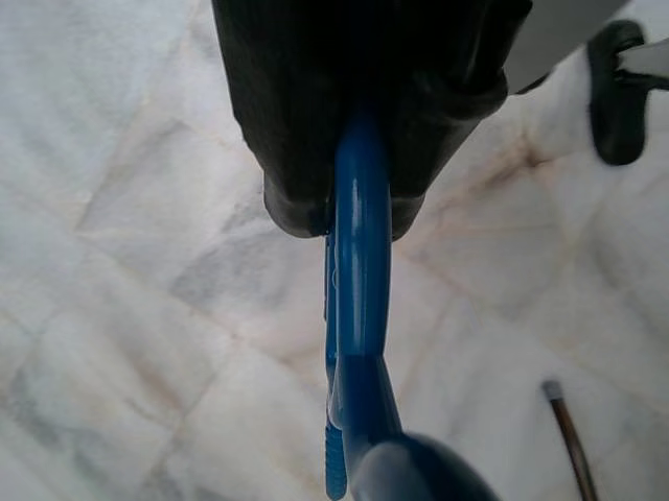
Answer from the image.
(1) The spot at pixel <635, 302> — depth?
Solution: 61.5 cm
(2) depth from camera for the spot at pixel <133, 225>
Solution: 64.2 cm
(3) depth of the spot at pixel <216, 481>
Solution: 68.4 cm
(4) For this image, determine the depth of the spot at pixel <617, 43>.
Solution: 55.5 cm
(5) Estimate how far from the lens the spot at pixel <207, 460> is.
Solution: 68.0 cm
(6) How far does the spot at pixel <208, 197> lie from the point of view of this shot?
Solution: 63.0 cm
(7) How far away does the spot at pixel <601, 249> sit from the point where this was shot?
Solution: 60.8 cm
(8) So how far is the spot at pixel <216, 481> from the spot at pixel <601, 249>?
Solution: 70.2 cm
